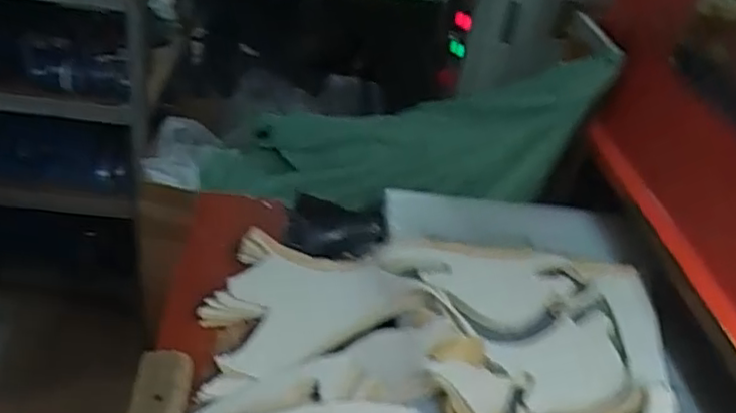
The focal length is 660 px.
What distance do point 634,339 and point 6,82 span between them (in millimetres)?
1381

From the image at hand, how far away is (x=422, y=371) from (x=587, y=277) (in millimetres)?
263

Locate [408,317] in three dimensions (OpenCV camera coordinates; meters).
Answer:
(0.042, 0.113, 0.672)

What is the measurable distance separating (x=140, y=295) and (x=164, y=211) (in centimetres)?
30.6

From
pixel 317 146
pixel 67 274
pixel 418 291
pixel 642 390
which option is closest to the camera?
pixel 642 390

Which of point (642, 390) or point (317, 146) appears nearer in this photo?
point (642, 390)

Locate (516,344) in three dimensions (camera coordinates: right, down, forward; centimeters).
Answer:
(15.1, 14.0, 66.4)

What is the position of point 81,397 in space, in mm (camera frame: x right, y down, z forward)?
(-718, 479, 1647)

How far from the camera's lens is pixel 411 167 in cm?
96.4

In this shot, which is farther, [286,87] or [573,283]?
[286,87]

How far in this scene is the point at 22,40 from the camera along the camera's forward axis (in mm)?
1384

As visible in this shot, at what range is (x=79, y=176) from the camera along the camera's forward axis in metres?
1.633

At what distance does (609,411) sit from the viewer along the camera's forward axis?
1.982 feet

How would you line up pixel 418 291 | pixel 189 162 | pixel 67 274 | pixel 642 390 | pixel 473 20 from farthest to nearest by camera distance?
pixel 67 274 → pixel 189 162 → pixel 473 20 → pixel 418 291 → pixel 642 390

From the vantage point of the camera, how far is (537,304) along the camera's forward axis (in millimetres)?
714

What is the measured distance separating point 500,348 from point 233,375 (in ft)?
0.857

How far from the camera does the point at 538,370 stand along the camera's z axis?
0.642 meters

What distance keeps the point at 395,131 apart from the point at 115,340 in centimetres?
110.2

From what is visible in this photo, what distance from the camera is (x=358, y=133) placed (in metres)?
0.995

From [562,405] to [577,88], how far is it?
42.8 cm

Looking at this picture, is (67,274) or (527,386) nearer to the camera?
(527,386)

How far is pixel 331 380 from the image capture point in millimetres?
604

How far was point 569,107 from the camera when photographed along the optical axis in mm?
859
